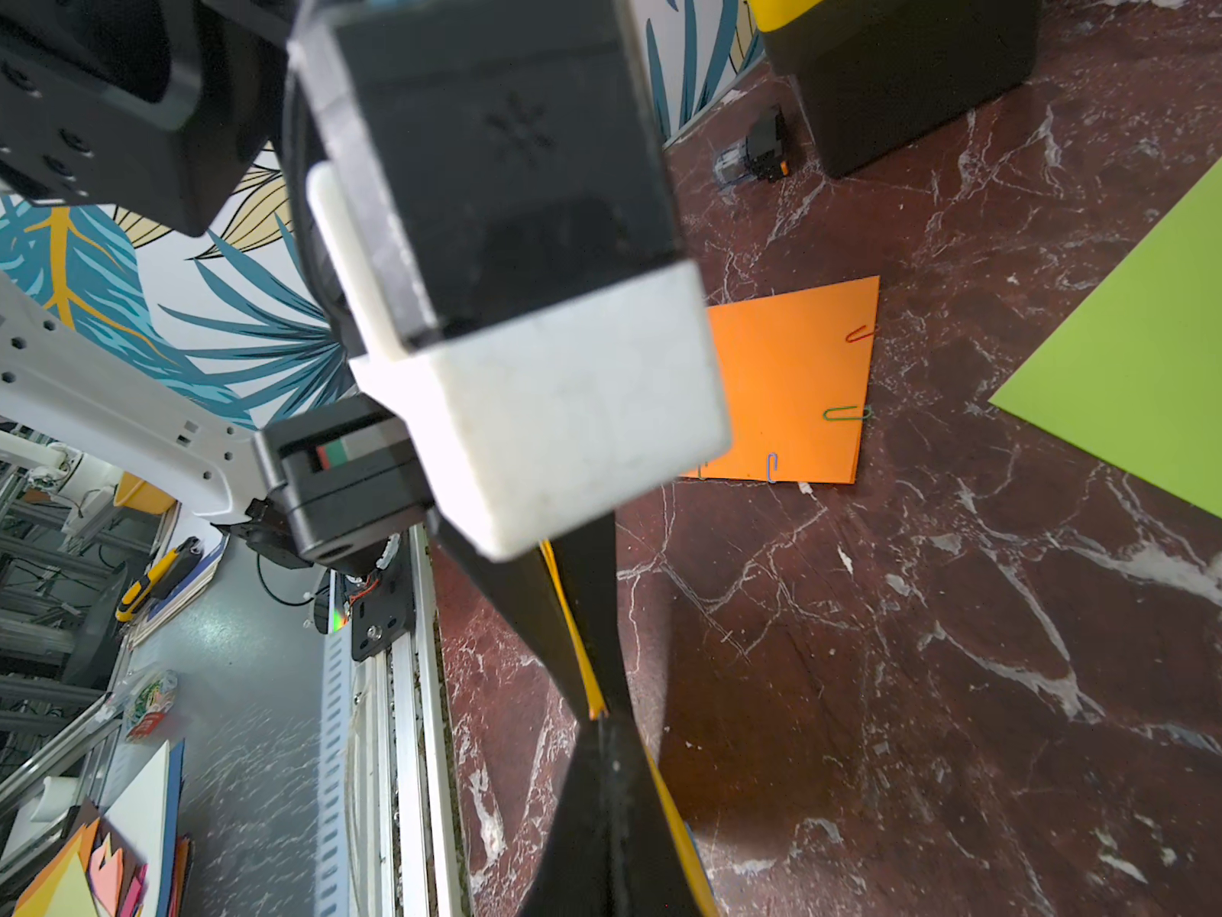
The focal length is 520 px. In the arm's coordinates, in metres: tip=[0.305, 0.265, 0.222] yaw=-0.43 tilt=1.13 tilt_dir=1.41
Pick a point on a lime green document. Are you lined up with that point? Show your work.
Lime green document: at (1189, 377)
Spot straight below the gripper: (815, 799)
Offset right in the picture ≈ 0.206 m
Offset up in the picture ≈ 0.155 m
Picture right, in the arm's axes = (cos(yaw), sin(yaw)) = (cos(-0.43), sin(-0.43)) = (0.909, -0.417)
Picture up, in the arm's axes = (-sin(yaw), cos(yaw)) = (0.417, 0.909)
Move = offset right × picture right + offset up × picture up = 0.206 × (0.909, -0.417) + 0.155 × (0.417, 0.909) = (0.252, 0.055) m
Goal = tip + move = (0.305, 0.265) + (0.252, 0.055) = (0.557, 0.320) m
Distance to move = √(0.252² + 0.055²) = 0.258 m
Lined up (within 0.02 m)? 0.258 ≥ 0.02, so no
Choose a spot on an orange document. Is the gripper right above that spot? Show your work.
Orange document: at (792, 341)
Spot straight below the gripper: (815, 799)
Offset right in the picture ≈ 0.041 m, ignoring height (the point only appears left of the landing spot because of the viewpoint)
Offset up in the picture ≈ 0.261 m
Picture right, in the arm's axes = (cos(yaw), sin(yaw)) = (cos(-0.43), sin(-0.43)) = (0.909, -0.417)
Picture up, in the arm's axes = (-sin(yaw), cos(yaw)) = (0.417, 0.909)
Move = offset right × picture right + offset up × picture up = 0.041 × (0.909, -0.417) + 0.261 × (0.417, 0.909) = (0.146, 0.220) m
Goal = tip + move = (0.305, 0.265) + (0.146, 0.220) = (0.451, 0.485) m
Distance to move = √(0.146² + 0.220²) = 0.264 m
Lined up (within 0.02 m)? 0.264 ≥ 0.02, so no
